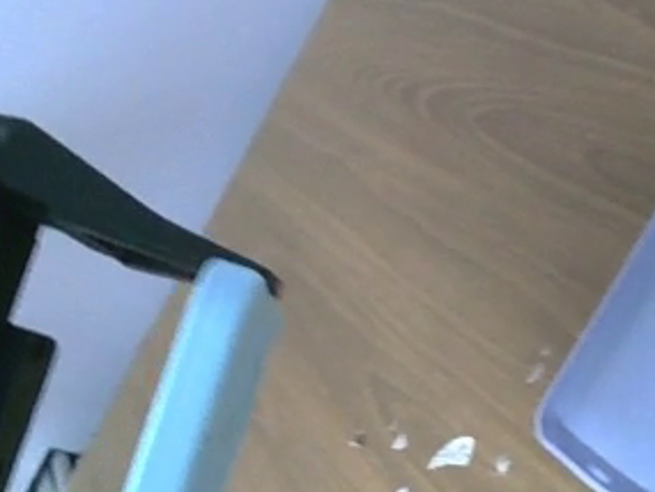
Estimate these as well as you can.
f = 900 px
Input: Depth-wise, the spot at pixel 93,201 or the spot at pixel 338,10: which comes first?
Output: spot at pixel 93,201
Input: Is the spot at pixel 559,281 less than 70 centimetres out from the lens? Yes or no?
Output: yes
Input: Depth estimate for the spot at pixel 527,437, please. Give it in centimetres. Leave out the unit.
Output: 34.4
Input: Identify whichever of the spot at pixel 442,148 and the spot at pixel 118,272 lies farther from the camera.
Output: spot at pixel 118,272
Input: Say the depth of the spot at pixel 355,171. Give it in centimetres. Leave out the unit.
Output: 56.8
